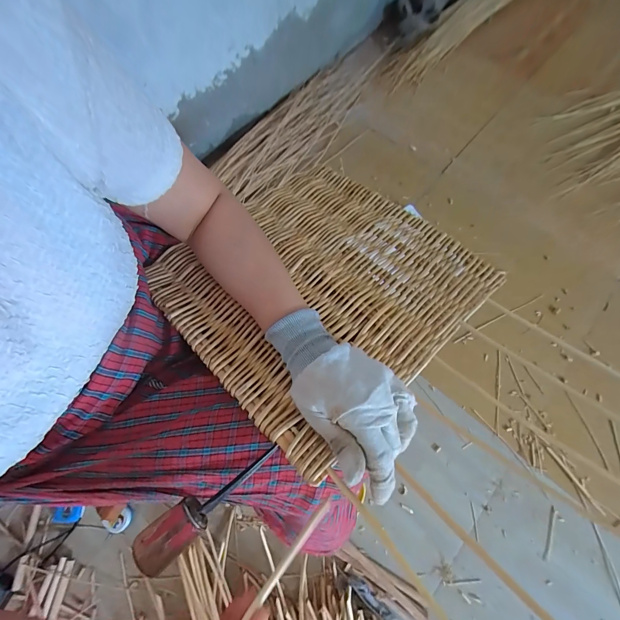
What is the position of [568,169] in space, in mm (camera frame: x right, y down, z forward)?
(805, -438, 954)

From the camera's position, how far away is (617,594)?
2.042 ft

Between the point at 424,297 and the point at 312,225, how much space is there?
0.188 meters

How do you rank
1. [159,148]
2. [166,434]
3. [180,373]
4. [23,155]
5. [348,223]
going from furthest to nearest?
[348,223] → [180,373] → [166,434] → [159,148] → [23,155]

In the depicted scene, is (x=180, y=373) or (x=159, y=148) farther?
(x=180, y=373)

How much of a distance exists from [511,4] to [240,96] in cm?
112.5

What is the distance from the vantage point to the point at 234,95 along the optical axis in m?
0.849

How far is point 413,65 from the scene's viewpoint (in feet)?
3.500

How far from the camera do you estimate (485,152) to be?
1027 mm

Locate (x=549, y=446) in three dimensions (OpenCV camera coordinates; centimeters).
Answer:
(56.1, 31.9, 71.7)

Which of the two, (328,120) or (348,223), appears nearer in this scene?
(348,223)

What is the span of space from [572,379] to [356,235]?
73.6 cm

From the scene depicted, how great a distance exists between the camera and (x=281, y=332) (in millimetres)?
311

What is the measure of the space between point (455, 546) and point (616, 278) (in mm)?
819

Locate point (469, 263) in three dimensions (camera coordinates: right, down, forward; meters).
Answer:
(0.214, -0.063, 0.411)

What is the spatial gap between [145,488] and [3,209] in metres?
0.300

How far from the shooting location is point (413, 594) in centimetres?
62.4

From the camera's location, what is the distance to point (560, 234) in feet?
2.848

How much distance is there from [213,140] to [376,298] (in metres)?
0.804

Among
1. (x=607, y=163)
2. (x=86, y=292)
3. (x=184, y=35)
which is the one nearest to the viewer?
(x=86, y=292)

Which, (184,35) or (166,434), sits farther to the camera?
(184,35)

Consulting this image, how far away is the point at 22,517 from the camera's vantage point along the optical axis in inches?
27.11

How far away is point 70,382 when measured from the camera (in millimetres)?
244
